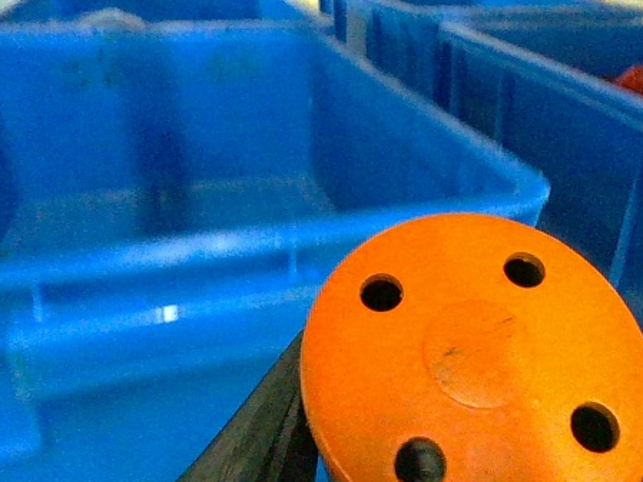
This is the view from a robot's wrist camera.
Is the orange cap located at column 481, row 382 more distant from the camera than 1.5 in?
yes
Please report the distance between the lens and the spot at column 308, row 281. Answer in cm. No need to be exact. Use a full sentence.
From where the picture was taken, the spot at column 308, row 281 is about 21 cm away.
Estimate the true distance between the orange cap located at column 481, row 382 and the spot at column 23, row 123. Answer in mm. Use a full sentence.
The segment joining the orange cap located at column 481, row 382 and the spot at column 23, row 123 has a length of 585 mm.
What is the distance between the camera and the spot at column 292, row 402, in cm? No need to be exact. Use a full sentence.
The camera sees the spot at column 292, row 402 at a depth of 7 cm.
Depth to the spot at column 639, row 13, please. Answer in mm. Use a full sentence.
The depth of the spot at column 639, row 13 is 735 mm.
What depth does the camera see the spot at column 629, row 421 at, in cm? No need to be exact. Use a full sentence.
The distance from the camera to the spot at column 629, row 421 is 6 cm.
